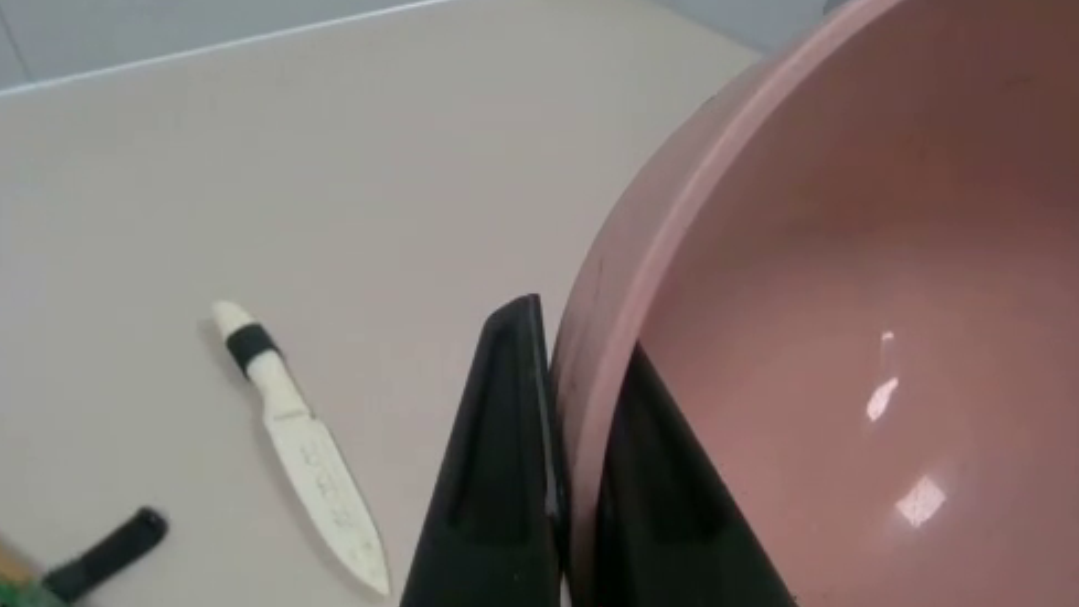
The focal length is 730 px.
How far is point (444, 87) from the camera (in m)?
0.683
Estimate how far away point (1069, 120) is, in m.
0.120
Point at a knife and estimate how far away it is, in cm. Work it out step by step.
Position in the image: (307, 449)
Opposite edges: (281, 459), (330, 434)
Apparent span = √((330 - 281)² + (459 - 434)²) = 55 px
Real span ≈ 2.6 cm
Distance = focal length · real span / apparent span = 730 · 2.6 / 55 = 34.5 cm
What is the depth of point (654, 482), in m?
0.081
